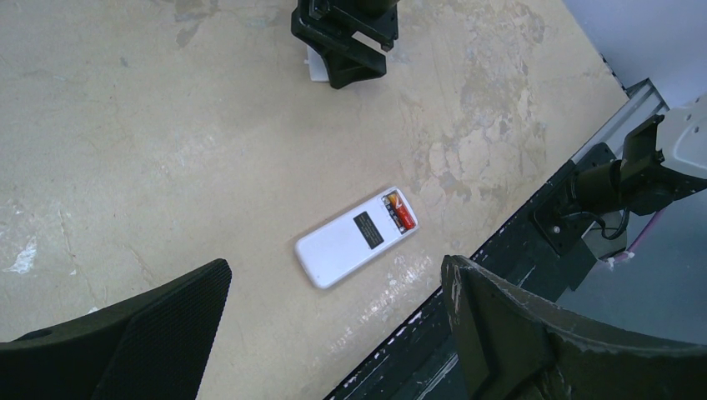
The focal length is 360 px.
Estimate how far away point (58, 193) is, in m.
0.297
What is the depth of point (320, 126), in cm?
39.2
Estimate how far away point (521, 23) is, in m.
0.544
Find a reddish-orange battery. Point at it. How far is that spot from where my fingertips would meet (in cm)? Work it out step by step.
Where the fingertips would meet: pixel (339, 262), depth ≈ 14.8 cm
Reddish-orange battery: pixel (398, 206), depth ≈ 38.9 cm
Forward = object depth - fingertip depth = 38.9 - 14.8 = 24.1 cm
Right of the fingertips ≈ 5.1 cm
Down from the fingertips ≈ -2.1 cm
Distance = √(forward² + right² + down²) = √(24.1² + 5.1² + (-2.1)²) = 24.7 cm
